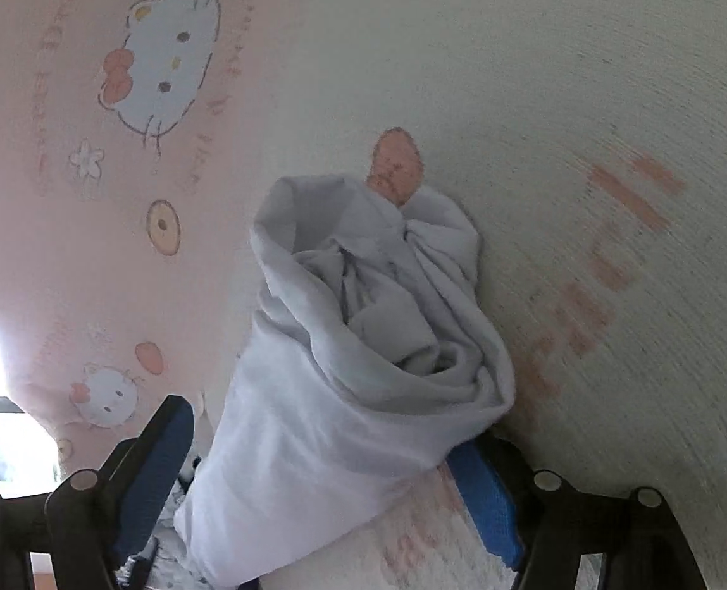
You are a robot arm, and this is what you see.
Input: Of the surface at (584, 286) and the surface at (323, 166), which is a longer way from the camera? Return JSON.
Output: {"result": "surface at (323, 166)"}
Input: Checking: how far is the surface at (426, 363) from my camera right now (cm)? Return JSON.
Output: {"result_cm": 9.6}
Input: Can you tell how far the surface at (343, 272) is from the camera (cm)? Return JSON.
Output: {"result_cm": 10.3}
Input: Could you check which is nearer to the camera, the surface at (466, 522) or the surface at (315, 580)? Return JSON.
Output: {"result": "surface at (466, 522)"}
